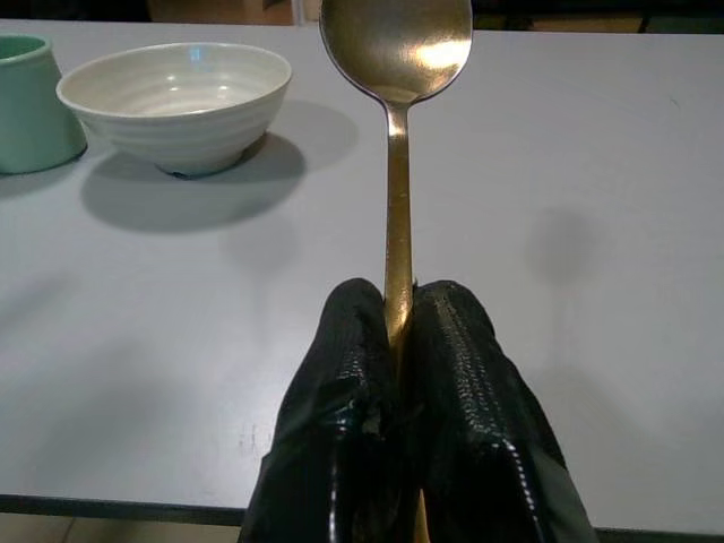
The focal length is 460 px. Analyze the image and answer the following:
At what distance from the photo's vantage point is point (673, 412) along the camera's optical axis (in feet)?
0.61

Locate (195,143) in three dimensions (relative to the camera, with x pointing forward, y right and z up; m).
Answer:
(0.275, -0.100, 0.075)

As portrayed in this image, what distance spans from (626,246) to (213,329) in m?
0.24

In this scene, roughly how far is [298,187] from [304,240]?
0.06 m

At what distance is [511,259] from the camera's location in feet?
0.86

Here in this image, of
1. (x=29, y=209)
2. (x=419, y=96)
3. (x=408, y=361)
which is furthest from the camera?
(x=29, y=209)

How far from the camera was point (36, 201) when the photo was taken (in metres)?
0.31

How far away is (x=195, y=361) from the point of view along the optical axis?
0.21 meters

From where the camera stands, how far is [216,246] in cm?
27.3

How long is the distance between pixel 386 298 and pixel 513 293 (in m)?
0.16

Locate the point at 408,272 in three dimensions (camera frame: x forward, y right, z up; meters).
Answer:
(0.098, 0.010, -0.001)

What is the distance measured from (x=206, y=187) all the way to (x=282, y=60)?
10.5 centimetres

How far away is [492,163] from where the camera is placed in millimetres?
347

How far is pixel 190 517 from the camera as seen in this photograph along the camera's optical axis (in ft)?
0.53

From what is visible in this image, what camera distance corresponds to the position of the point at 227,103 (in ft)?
1.19

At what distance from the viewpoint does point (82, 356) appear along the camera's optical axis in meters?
0.21

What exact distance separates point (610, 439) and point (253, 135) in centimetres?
27.3

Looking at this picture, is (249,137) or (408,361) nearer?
(408,361)

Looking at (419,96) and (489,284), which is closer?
(419,96)

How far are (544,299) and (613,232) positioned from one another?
0.271ft

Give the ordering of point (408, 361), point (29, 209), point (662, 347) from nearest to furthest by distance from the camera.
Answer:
1. point (408, 361)
2. point (662, 347)
3. point (29, 209)

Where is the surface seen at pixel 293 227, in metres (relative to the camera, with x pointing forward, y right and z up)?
(0.286, -0.043, 0.025)

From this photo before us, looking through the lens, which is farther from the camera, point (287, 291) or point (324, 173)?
point (324, 173)
